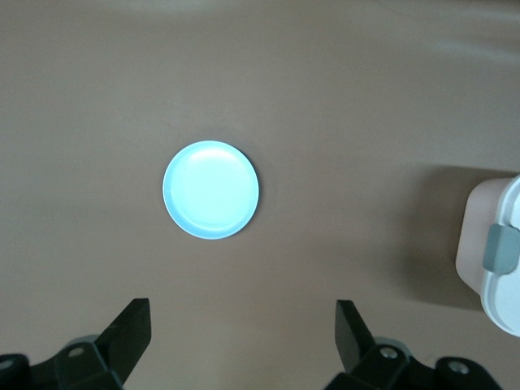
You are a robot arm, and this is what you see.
### If someone blew on the white lid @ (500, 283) from the side facing away from the middle of the photo, which way would it drift in the image, left or right? Answer in JSON.
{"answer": "left"}

### Suppose the image were accidentally flipped left-to-right. On which side of centre would the white lid then be, left or right? Answer in JSON.
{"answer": "left"}

